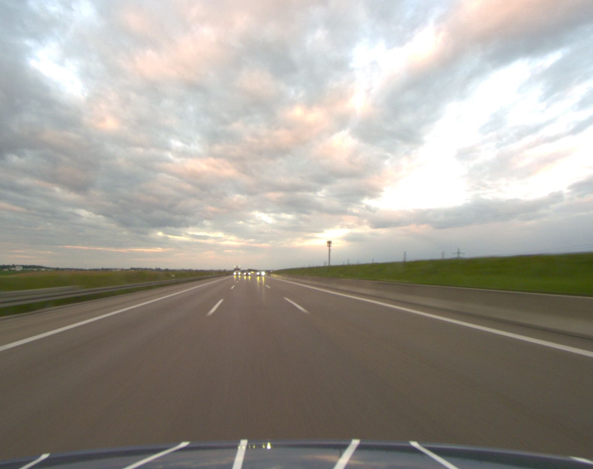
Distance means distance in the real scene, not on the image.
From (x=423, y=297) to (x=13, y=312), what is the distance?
16257 mm

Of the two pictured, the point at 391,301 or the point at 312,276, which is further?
the point at 312,276

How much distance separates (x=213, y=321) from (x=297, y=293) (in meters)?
11.3

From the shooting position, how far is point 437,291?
13.1 m

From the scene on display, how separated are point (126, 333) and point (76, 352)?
2206 millimetres

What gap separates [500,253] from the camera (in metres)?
48.7

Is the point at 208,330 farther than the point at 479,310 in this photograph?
No

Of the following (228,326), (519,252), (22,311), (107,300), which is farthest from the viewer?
(519,252)

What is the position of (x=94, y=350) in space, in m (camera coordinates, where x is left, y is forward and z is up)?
(4.44, 6.41, -2.50)

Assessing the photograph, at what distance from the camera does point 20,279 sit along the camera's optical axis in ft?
52.0

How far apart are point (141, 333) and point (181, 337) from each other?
4.83 feet

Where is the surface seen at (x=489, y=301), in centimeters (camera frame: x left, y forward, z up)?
(-544, 1045, -201)

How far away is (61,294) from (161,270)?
31.0m

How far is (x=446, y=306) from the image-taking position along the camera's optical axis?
12346 millimetres

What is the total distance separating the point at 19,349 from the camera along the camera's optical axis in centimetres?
637

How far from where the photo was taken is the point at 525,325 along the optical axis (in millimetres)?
8982

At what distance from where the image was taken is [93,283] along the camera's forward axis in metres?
22.4

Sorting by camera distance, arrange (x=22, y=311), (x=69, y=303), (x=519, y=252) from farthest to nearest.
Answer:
(x=519, y=252), (x=69, y=303), (x=22, y=311)

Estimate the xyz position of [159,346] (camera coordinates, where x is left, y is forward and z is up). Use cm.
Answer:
(313, 684, -252)

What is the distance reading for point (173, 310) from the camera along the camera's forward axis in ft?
45.0

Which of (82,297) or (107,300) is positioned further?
(107,300)

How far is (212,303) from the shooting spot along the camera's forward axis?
16363 millimetres

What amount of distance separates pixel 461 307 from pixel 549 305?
3.09 meters
